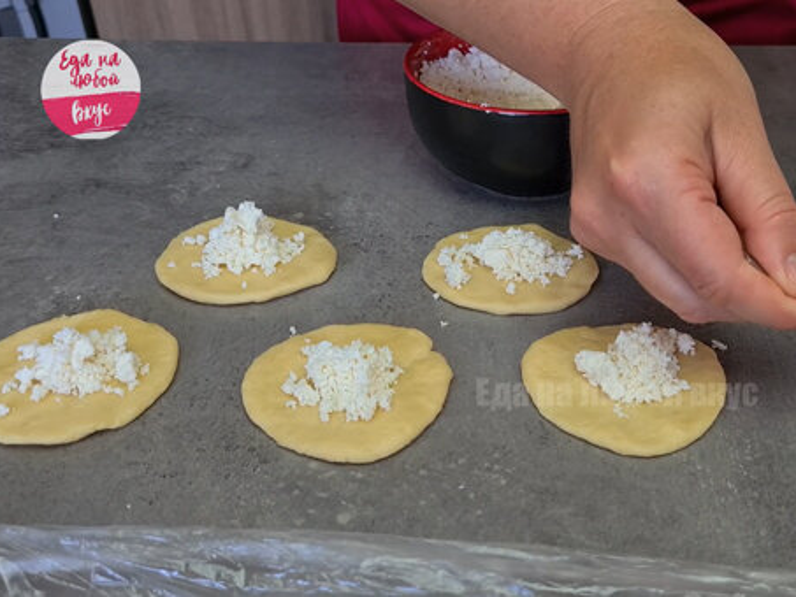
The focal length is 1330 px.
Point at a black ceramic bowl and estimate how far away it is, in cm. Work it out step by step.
Pixel: (487, 132)
Opposite edges: (405, 76), (568, 188)
Size in the image = √((568 - 405)² + (188 - 76)²) = 198 px
True size ≈ 10.4 cm
Depth = focal length × true size / size in the image = 1330 × 10.4 / 198 = 69.9 cm
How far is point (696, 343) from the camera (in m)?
0.64
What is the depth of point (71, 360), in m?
0.60
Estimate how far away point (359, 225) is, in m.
0.71
